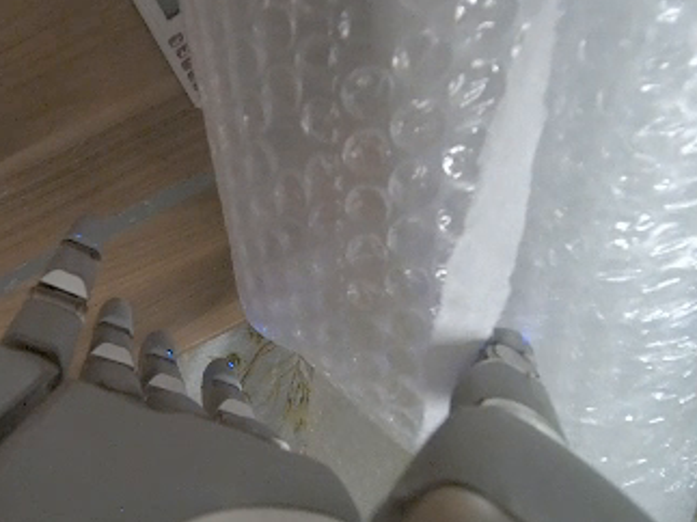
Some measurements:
What depth does the camera see the surface at (108,197) at (meters)? Answer in a sentence.
The camera is separated from the surface at (108,197) by 0.296 m.

For this image, determine the depth of the surface at (20,55). Give it in meters. Answer in a sentence.
From the lens, the surface at (20,55) is about 0.203 m away.

Between the surface at (87,70) and the surface at (102,147), how far is it (meters)? Answer in a sentence.
Taking depth into account, the surface at (102,147) and the surface at (87,70) are 0.049 m apart.

Find the distance between the surface at (93,65) and the camera. Give it in meters. Answer in a sentence.
The picture puts the surface at (93,65) at a depth of 0.228 m.

depth of the surface at (102,147)
Give it in meters. Answer in a sentence.
The depth of the surface at (102,147) is 0.266 m.

Please verify whether the lens is less than 0.52 m from the surface at (87,70). True or false?
True

